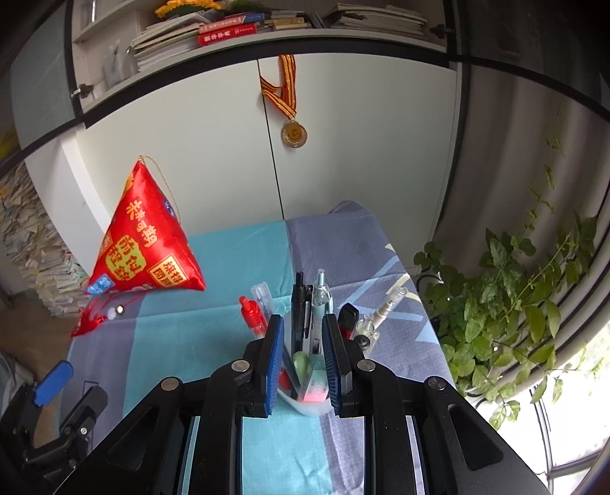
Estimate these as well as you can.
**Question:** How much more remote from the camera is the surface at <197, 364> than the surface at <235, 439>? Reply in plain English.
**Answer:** Around 197 mm deeper.

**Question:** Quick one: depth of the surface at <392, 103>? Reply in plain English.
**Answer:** Estimated at 458 mm.

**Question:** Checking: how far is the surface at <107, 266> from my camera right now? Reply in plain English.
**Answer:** Maybe 250 mm.

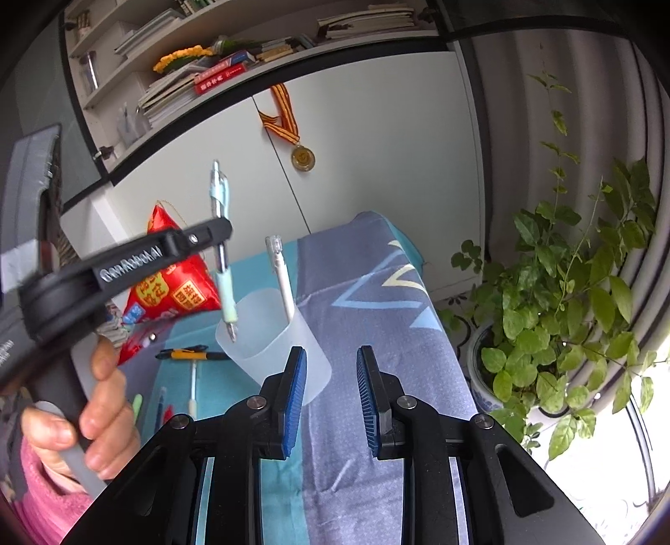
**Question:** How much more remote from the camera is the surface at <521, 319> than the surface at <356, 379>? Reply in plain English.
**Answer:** Around 70 mm deeper.

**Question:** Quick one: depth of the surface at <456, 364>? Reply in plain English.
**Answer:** Estimated at 214 mm.

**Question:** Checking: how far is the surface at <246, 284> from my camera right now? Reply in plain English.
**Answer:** Maybe 428 mm.

